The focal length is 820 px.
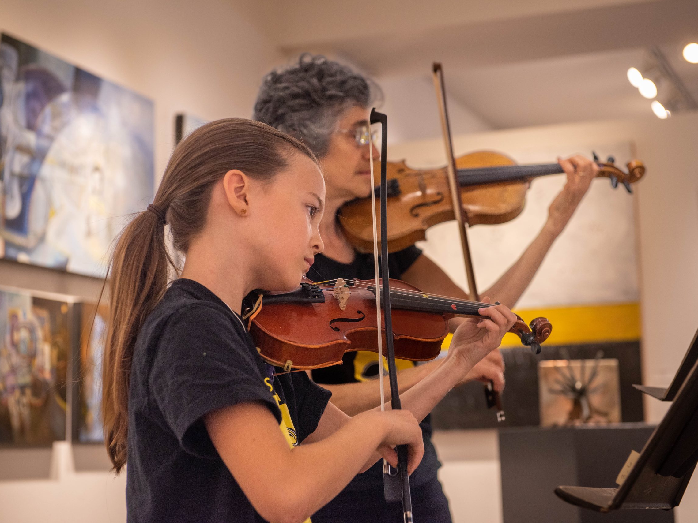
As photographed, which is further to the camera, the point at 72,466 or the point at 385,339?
the point at 72,466

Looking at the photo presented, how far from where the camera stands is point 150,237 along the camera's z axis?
3.78ft

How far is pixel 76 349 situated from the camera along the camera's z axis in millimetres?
2597

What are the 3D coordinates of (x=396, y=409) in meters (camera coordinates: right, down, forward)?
(0.06, 0.18, 1.01)

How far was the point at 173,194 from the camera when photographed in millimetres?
1151

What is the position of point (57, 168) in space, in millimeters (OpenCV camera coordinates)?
(-905, -289, 2540)

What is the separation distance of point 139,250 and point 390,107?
4010 mm

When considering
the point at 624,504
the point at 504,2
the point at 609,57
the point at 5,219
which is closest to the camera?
the point at 624,504

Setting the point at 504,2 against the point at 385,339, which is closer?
the point at 385,339

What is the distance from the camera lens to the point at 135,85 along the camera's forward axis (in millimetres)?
3143

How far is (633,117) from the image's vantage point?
636 cm

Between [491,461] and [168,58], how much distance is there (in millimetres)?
2585

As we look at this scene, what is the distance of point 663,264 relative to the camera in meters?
4.12

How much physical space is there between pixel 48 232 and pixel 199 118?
117cm

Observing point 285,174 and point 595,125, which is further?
point 595,125

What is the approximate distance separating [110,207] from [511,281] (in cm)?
157

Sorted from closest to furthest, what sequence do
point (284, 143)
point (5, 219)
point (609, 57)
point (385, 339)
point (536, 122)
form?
point (284, 143)
point (385, 339)
point (5, 219)
point (609, 57)
point (536, 122)

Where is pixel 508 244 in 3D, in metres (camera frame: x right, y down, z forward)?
(0.86, -0.09, 4.40)

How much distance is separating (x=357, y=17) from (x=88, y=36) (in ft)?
5.53

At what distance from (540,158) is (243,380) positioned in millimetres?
3703

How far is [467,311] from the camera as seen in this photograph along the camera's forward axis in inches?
55.7

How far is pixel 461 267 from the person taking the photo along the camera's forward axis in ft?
14.8

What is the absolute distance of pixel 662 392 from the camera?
1352mm
